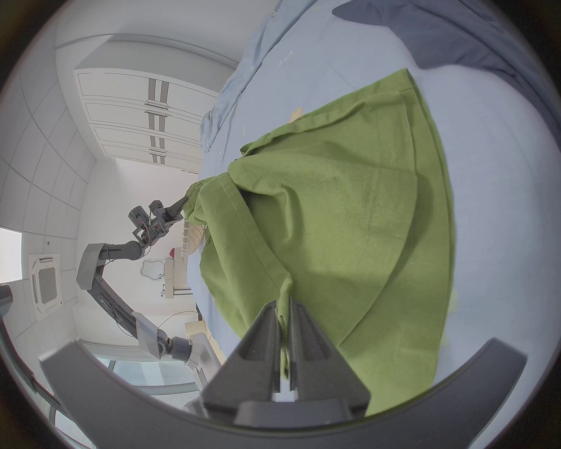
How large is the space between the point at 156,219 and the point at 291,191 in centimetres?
44.1

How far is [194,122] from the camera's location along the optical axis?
120.2 cm

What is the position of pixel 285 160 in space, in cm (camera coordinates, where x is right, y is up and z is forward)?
(0.5, 5.3, 11.9)

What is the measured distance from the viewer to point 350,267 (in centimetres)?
8.9

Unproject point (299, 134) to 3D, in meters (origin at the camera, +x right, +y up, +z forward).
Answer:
(0.019, 0.087, 0.132)

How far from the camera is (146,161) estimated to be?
1678 millimetres

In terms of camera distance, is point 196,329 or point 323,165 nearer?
point 323,165

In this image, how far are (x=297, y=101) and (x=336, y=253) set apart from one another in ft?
0.69

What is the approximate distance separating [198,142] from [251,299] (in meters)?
1.98

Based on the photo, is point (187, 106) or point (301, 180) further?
point (187, 106)

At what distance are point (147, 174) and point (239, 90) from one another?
2.38m

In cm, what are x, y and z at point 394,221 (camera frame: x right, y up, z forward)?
(6.3, 0.2, 7.1)

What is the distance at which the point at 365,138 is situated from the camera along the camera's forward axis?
0.293 ft

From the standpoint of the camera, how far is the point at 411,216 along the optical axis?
65mm

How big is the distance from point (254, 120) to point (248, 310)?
354 millimetres

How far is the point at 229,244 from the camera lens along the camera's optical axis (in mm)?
130

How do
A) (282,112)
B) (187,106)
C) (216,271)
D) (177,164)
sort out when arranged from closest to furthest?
(282,112), (216,271), (187,106), (177,164)

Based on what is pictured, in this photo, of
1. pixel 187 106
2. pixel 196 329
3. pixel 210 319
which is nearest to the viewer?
pixel 210 319

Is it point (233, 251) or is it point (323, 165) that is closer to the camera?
point (323, 165)

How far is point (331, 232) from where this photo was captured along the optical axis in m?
0.10

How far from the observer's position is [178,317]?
2627 mm

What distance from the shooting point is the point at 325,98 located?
137mm

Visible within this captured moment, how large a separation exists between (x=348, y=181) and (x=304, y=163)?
0.120ft
